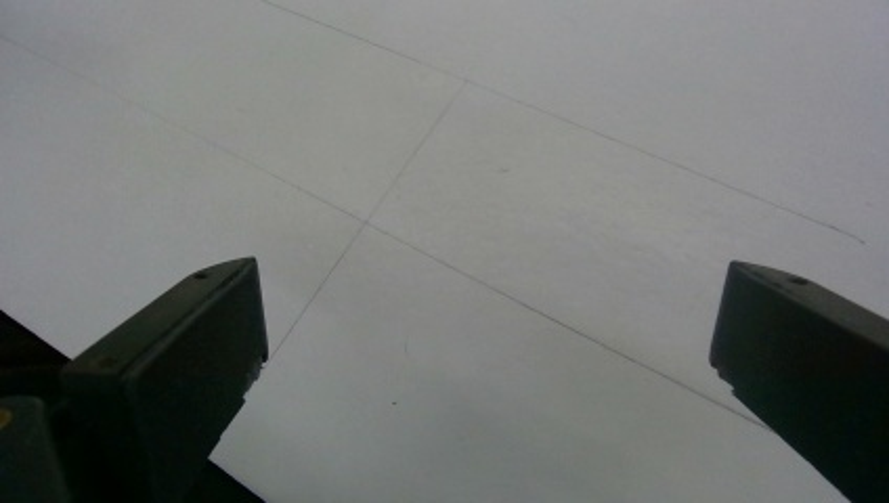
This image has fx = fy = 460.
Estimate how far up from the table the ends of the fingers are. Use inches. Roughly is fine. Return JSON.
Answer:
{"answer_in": 3}
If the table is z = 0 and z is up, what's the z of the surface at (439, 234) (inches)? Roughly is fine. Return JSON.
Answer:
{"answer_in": 0}
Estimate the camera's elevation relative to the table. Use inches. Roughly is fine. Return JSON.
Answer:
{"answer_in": 7}
